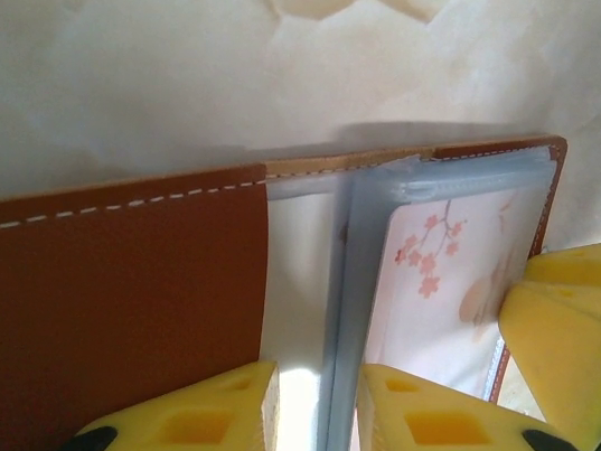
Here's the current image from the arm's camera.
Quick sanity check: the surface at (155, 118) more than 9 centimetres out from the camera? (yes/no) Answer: no
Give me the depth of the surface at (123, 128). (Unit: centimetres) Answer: 6.3
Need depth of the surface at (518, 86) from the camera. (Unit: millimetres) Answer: 110
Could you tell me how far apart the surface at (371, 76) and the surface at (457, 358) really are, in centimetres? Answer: 8.4
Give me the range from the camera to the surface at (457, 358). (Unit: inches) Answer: 4.9
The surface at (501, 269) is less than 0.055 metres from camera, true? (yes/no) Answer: no
